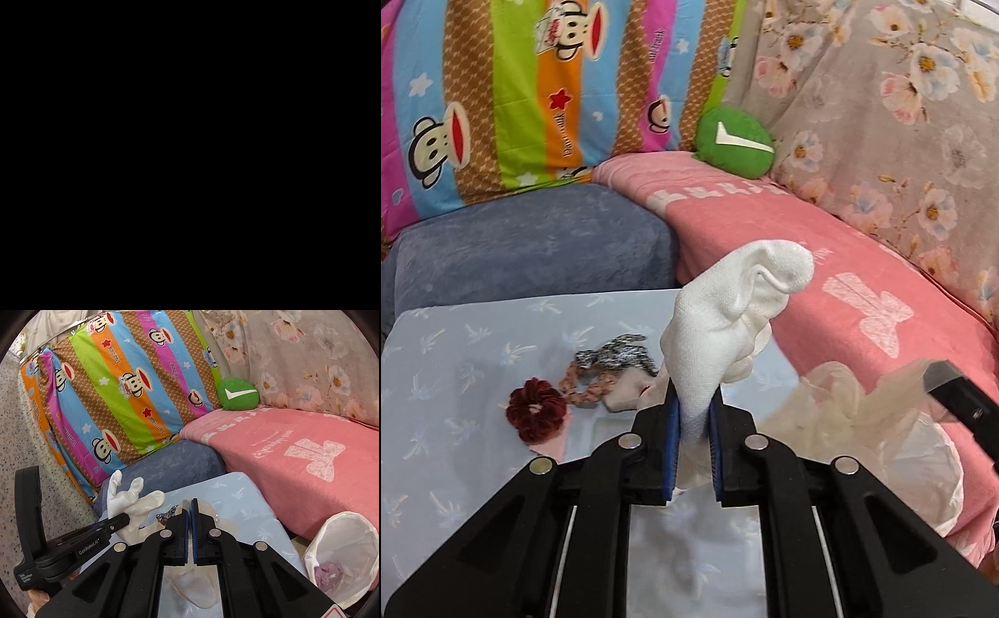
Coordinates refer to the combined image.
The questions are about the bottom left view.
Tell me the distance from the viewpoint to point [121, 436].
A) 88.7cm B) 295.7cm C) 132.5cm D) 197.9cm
A)
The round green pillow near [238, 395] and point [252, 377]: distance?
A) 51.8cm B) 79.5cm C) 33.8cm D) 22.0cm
D)
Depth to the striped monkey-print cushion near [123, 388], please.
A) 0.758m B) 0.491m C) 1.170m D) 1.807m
A)
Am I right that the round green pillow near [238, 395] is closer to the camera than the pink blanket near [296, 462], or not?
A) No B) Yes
A)
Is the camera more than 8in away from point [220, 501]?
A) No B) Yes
B)
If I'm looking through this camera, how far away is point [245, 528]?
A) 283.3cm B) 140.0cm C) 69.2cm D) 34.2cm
D)
